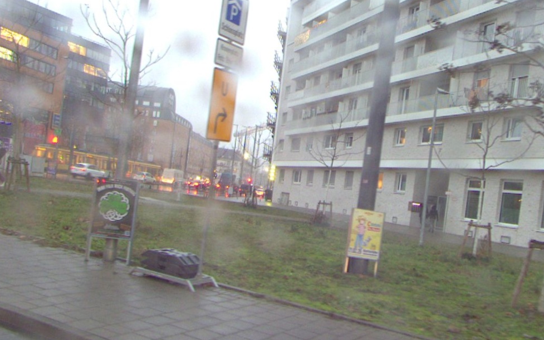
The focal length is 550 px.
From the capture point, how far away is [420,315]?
7.47 meters

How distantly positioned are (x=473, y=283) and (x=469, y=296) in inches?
52.0

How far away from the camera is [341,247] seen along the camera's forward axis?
14575 mm

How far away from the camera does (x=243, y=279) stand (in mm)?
8481

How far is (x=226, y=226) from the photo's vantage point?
17086 millimetres

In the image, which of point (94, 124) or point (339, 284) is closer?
point (339, 284)

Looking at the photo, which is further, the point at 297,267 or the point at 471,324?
the point at 297,267

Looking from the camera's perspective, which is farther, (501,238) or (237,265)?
(501,238)

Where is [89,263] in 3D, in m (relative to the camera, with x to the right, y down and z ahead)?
(-2.71, 1.35, 8.28)

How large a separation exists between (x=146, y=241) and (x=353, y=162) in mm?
33408

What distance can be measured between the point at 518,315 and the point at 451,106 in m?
26.5

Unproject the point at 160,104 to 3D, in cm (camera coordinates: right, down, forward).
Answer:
(-144, -81, 727)

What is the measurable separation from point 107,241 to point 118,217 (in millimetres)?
404

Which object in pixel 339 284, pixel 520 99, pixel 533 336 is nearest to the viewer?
pixel 533 336

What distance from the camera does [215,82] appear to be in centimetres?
718

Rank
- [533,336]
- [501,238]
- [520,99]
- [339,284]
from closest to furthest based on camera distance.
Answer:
[533,336] → [520,99] → [339,284] → [501,238]

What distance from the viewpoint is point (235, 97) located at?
24.8 feet

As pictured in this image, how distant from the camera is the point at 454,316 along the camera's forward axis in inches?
298

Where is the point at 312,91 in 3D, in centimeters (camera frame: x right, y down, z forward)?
(378, -702, 5137)

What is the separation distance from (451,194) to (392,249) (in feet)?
56.7

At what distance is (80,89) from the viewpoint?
41.8ft

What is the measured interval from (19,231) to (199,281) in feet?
15.5

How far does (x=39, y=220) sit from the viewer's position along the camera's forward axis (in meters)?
11.9
